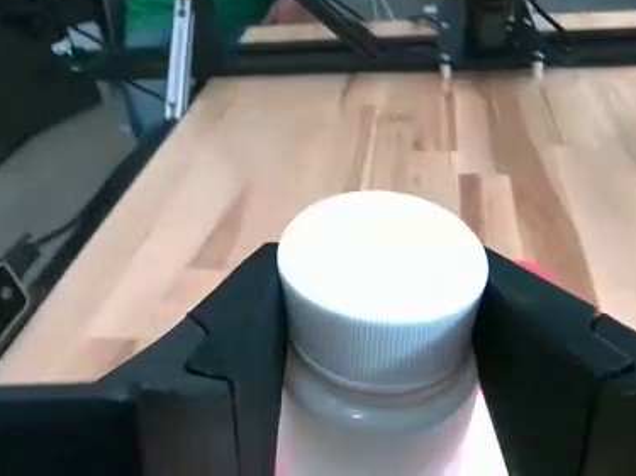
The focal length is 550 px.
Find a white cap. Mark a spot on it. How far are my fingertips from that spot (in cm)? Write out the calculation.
Where the fingertips would meet: at (385, 269), depth ~ 10.9 cm
White cap: at (380, 254), depth ~ 9.0 cm
Forward = object depth - fingertip depth = 9.0 - 10.9 = -1.9 cm
Right of the fingertips ~ -0.3 cm
Down from the fingertips ~ -0.6 cm
Distance = sqrt(forward**2 + right**2 + down**2) = sqrt((-1.9)**2 + (-0.3)**2 + (-0.6)**2) = 2.0 cm
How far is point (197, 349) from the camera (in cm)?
6.3
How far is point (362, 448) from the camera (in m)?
0.089
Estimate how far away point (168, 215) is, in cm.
50.8
